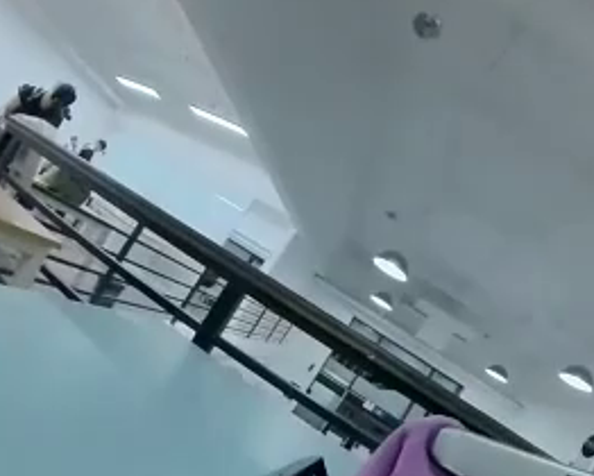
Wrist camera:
Along the viewing direction, how far away is the point at 406,470?
I'd estimate 0.5 ft.
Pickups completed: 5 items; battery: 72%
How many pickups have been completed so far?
5 items
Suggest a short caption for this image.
Tilted view past a dark indoor railing
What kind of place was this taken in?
It is a large, bright indoor space with white walls and a high ceiling.
Is the spot at 180,429 less than 0.9 ft from the camera? Reply YES or NO.
NO.
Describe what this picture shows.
A tilted view of a bright indoor space shows a dark railing running diagonally across the frame, people at the upper left, lamps hanging from a pale ceiling, and a purple and white object at the bottom edge.
